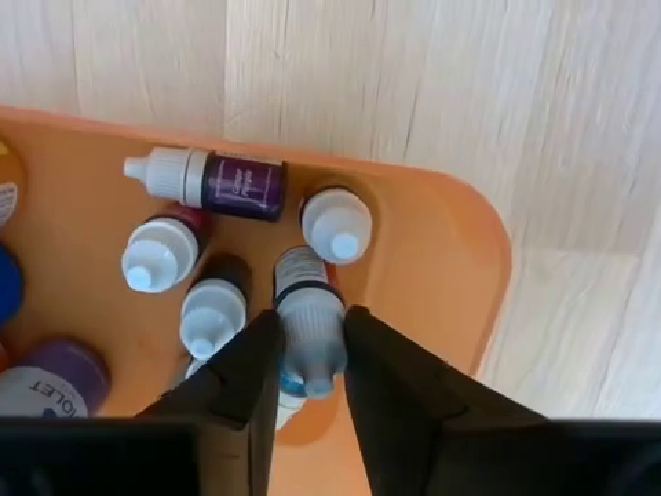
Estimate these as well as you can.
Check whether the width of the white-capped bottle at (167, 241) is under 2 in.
yes

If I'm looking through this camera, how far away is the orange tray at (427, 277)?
The distance between the camera and the orange tray at (427, 277) comes out to 6.0 in.

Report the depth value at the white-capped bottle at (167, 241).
The white-capped bottle at (167, 241) lies at roughly 4.2 in from the camera.

